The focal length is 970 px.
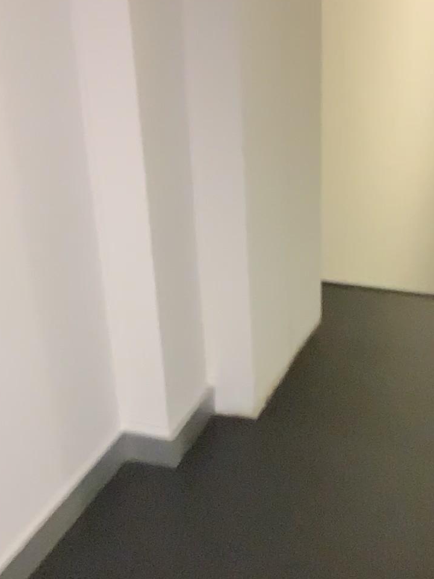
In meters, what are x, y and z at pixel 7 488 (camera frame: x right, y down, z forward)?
(-0.41, 0.39, 1.88)

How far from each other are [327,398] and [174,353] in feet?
1.58

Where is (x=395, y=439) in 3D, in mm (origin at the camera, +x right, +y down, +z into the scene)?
(441, 369, 2364)

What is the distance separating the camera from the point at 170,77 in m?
2.10

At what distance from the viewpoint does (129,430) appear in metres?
2.27

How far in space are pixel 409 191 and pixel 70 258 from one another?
3.00 m

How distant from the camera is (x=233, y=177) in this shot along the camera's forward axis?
2204mm

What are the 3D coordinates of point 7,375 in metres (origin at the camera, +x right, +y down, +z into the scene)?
(-0.40, 0.16, 1.84)

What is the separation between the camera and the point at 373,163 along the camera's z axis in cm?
446

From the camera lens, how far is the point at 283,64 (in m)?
2.39

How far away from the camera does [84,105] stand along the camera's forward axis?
1879 mm

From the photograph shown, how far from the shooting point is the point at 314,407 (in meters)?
2.50

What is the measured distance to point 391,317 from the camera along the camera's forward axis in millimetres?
2975

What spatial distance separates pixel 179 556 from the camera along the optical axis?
78.8 inches
